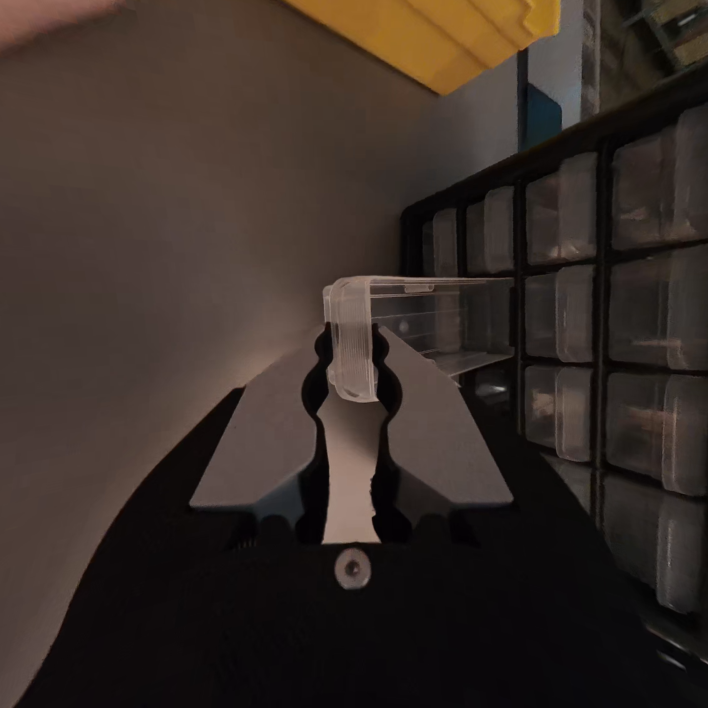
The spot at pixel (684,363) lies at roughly 139 mm from the camera.
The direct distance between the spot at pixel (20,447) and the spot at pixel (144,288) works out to 101 mm.
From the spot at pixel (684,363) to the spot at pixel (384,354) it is 142 mm.
